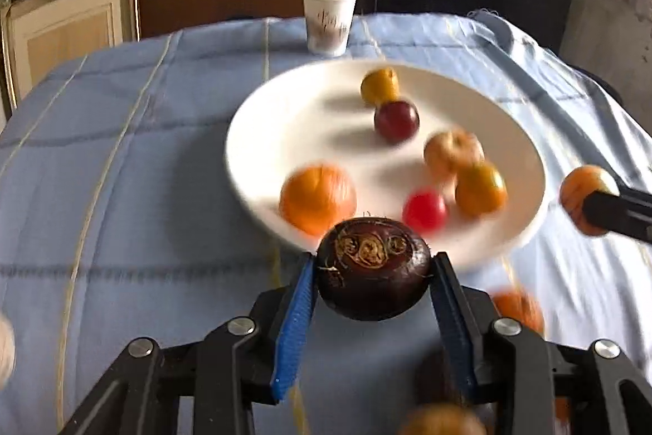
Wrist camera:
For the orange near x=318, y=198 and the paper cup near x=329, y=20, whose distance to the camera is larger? paper cup
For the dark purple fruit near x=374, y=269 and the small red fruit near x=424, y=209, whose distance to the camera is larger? small red fruit
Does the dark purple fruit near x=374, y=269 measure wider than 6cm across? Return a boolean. false
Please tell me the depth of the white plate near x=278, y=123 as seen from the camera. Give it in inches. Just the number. 11.3
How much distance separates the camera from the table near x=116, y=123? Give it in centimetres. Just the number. 28.9
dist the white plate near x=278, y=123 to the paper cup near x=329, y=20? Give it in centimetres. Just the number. 18.7
